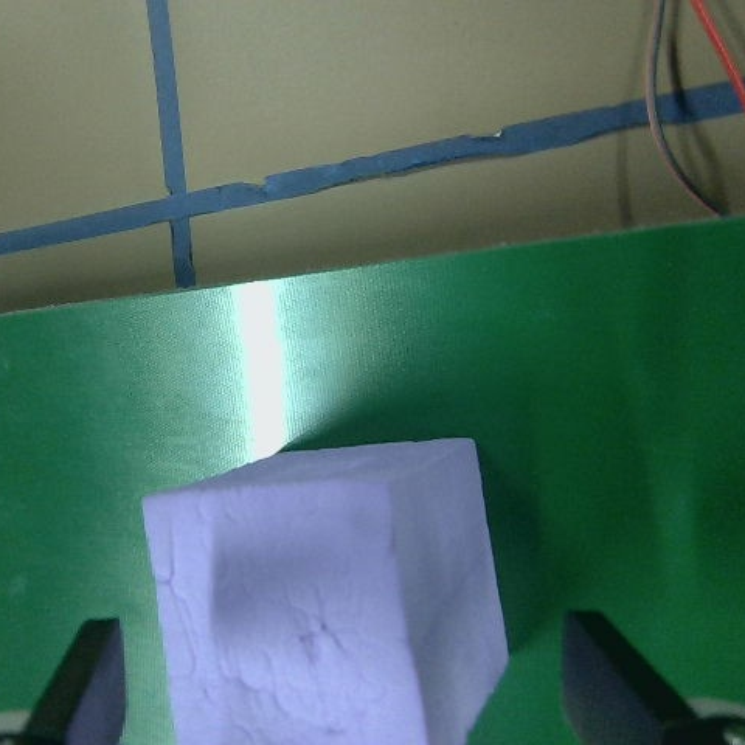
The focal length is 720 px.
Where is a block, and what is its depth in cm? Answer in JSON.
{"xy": [331, 609], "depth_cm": 13.5}
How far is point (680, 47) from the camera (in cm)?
21.2
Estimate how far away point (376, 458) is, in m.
0.163
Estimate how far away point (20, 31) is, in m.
0.328
